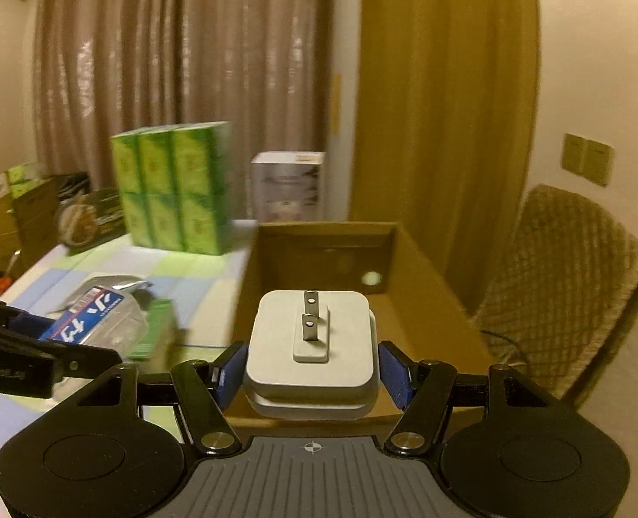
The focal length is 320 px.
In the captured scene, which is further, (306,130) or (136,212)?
(306,130)

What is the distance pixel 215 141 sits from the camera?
0.542m

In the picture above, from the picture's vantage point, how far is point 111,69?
3.985ft

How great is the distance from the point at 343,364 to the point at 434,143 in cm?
74.6

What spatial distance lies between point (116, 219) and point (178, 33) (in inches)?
44.95

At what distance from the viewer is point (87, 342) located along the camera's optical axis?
5.73 inches

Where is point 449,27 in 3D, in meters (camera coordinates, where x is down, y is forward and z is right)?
(-0.560, 0.590, 0.316)

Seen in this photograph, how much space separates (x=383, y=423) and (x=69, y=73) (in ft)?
6.985

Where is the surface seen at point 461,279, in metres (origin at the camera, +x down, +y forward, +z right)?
(0.059, 0.923, 0.434)

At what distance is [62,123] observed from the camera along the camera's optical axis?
1354 mm

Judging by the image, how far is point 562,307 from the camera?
53.8 cm

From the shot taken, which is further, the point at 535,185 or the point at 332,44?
the point at 332,44

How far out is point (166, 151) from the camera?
21.56 inches

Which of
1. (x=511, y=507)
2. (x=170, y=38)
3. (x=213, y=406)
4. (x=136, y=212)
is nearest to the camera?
(x=511, y=507)

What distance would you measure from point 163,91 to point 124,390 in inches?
65.00

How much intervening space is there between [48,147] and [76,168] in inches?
11.39

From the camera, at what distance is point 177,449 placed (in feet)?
0.165

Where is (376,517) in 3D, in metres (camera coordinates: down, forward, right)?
(0.039, 0.037, 0.009)

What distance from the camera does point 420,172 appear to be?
30.15 inches

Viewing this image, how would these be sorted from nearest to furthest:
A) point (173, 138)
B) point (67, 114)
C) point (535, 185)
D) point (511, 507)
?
point (511, 507) < point (173, 138) < point (535, 185) < point (67, 114)

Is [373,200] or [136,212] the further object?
[373,200]

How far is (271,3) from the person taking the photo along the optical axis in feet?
3.834

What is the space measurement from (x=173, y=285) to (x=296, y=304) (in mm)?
470
